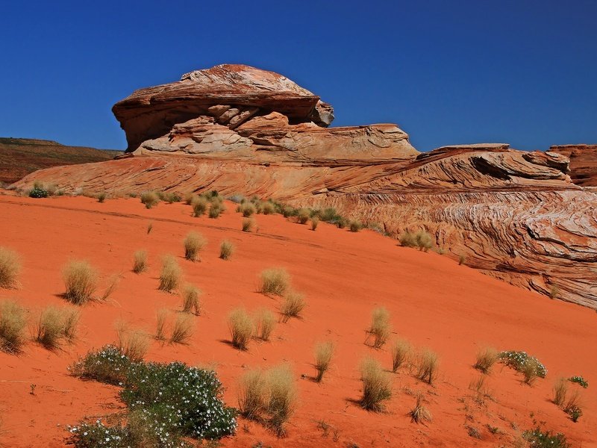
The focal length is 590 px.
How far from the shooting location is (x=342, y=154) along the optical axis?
2483 centimetres

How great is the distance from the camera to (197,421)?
5.07m

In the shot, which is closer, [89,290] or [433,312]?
[89,290]

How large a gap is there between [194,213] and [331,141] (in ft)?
29.4

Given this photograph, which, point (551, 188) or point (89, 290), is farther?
point (551, 188)

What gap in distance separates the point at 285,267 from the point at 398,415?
6427 millimetres

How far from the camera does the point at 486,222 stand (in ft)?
58.1

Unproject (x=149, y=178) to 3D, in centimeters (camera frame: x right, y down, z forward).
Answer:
(-596, -184, 2360)

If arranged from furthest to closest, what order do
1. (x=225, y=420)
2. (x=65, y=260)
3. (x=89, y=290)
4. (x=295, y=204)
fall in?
(x=295, y=204), (x=65, y=260), (x=89, y=290), (x=225, y=420)

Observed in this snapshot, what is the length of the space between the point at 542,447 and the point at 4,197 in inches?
731

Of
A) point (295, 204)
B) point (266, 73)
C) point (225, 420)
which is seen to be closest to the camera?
point (225, 420)

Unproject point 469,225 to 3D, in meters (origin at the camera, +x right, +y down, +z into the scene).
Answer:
(5.27, 0.03, 18.13)

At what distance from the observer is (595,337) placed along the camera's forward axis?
1236 cm

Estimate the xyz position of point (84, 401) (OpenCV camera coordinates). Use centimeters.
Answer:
(-186, 154, 512)

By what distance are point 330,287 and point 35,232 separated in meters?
6.52

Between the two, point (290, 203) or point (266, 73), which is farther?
point (266, 73)

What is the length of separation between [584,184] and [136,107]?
99.5ft

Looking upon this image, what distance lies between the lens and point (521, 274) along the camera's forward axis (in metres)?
15.8

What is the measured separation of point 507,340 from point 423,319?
1634mm

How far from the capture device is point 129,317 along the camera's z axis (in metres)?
7.82

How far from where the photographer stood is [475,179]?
20008 millimetres

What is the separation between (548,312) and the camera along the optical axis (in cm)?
1361

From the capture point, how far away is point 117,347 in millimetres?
6376
